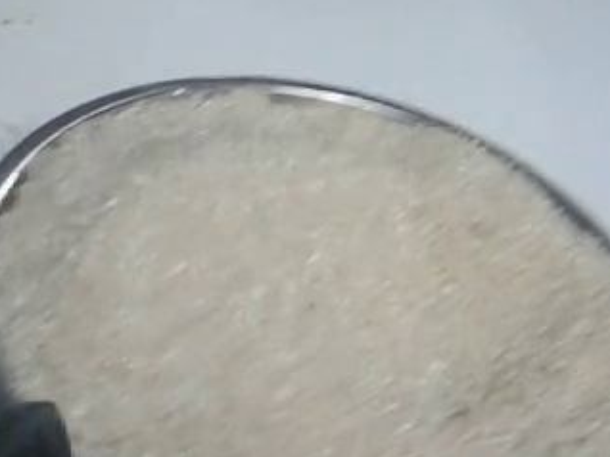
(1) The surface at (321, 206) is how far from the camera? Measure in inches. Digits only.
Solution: 13.1
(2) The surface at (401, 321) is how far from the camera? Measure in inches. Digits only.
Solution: 12.5
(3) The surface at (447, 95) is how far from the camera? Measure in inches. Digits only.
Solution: 19.6
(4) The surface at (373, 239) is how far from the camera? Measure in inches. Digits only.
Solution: 13.3
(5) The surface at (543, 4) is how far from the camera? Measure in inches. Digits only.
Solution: 24.8
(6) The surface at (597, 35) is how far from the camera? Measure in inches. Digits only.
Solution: 24.0
